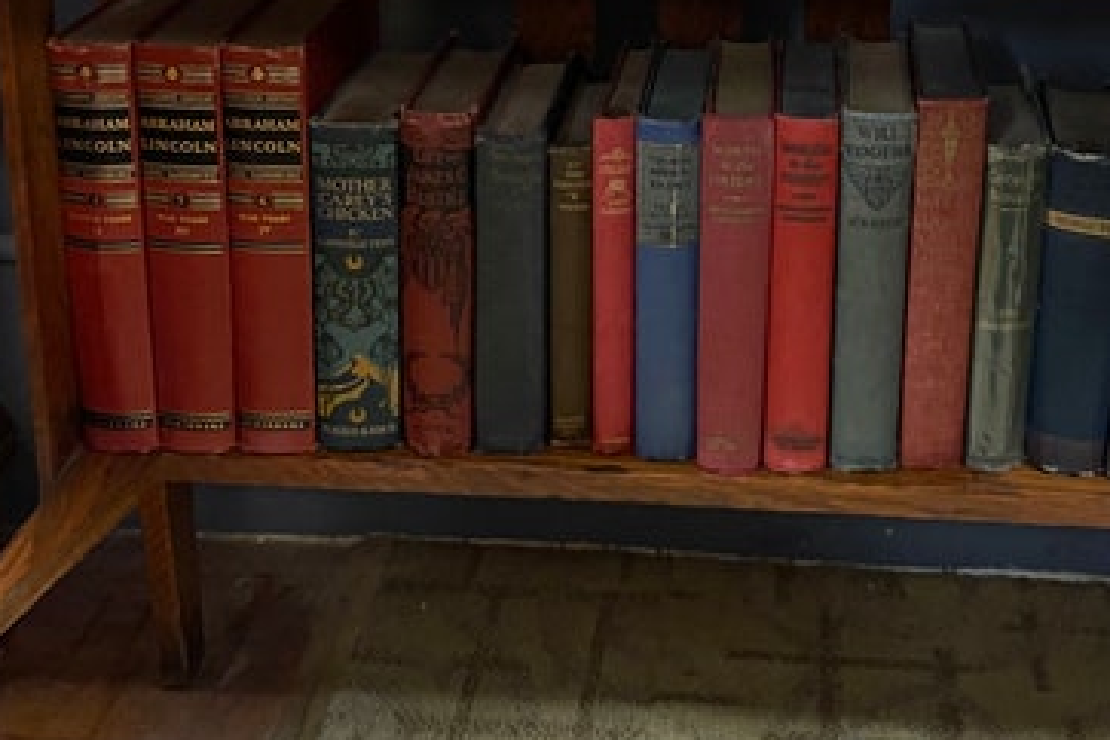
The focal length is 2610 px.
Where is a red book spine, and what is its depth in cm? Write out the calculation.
Location: (105, 243)
Endpoints: (87, 44), (123, 451)
Size in the image = √((123 - 87)² + (451 - 44)²) = 409 px
Real size ≈ 22.4 cm
Distance = focal length · real size / size in the image = 2610 · 22.4 / 409 = 142.9 cm
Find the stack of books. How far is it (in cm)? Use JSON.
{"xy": [655, 246], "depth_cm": 143.2}
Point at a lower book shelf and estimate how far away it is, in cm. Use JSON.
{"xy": [570, 472], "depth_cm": 145.1}
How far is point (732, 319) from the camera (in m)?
1.431
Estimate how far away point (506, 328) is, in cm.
145.4
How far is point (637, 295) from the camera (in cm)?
144.3
